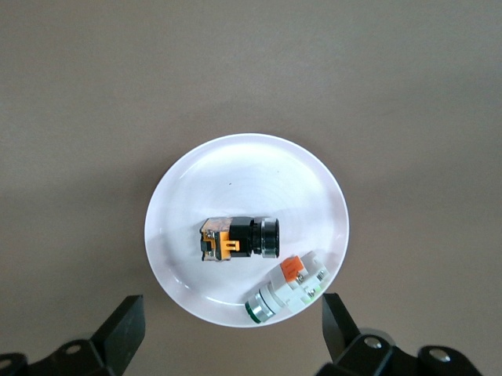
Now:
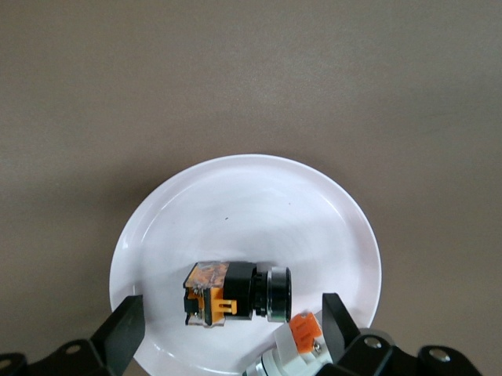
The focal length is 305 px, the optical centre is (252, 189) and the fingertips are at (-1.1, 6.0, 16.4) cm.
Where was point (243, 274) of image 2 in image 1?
[243, 222]
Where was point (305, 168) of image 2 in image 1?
[290, 144]
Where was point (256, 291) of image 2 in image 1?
[253, 235]
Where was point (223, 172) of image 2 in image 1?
[227, 148]
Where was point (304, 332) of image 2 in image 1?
[291, 268]
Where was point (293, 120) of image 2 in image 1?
[279, 107]
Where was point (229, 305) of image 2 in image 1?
[233, 244]
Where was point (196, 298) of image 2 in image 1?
[209, 241]
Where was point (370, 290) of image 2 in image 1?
[342, 238]
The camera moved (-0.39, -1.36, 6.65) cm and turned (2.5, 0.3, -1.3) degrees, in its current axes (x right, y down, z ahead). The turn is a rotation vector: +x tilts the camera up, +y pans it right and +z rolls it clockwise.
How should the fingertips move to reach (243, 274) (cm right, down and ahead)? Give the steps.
In image 1: (243, 222)
Lens distortion: small
Corrected for the turn = (243, 222) rotated by (-2.5, -0.3, 1.3) degrees = (240, 235)
Shift in y = 235 - 274 = -39 px
Pixels from centre = 235 - 189 = 46 px
Depth = (focal length * move down - pixels from centre * move ahead) / shift = (305 * (-1.36) - 46 * 6.65) / (-39) = (-414.8 - 305.9) / (-39) = -720.7 / (-39) = 18.5 cm
Right of the camera = (x - centre x) * depth / focal length = (243 - 252) * 18.5 / 305 = -0.5 cm
Down from the camera = (y - centre y) * depth / focal length = (274 - 189) * 18.5 / 305 = 5.2 cm
Offset = (right, down, depth) - fingertips = (-0.5, 5.2, 18.5) - (-1.1, 6.0, 16.4) = (0.6, -0.8, 2.1) cm
Between the fingers? no
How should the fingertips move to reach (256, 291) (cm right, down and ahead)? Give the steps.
In image 1: (253, 235)
Lens distortion: small
Corrected for the turn = (253, 235) rotated by (-2.5, -0.3, 1.3) degrees = (250, 249)
Shift in y = 249 - 291 = -42 px
Pixels from centre = 249 - 189 = 60 px
Depth = (focal length * move down - pixels from centre * move ahead) / shift = (305 * (-1.36) - 60 * 6.65) / (-42) = (-414.8 - 399) / (-42) = -813.8 / (-42) = 19.4 cm
Right of the camera = (x - centre x) * depth / focal length = (256 - 252) * 19.4 / 305 = 0.3 cm
Down from the camera = (y - centre y) * depth / focal length = (291 - 189) * 19.4 / 305 = 6.5 cm
Offset = (right, down, depth) - fingertips = (0.3, 6.5, 19.4) - (-1.1, 6.0, 16.4) = (1.4, 0.5, 3.0) cm
Between the fingers? no
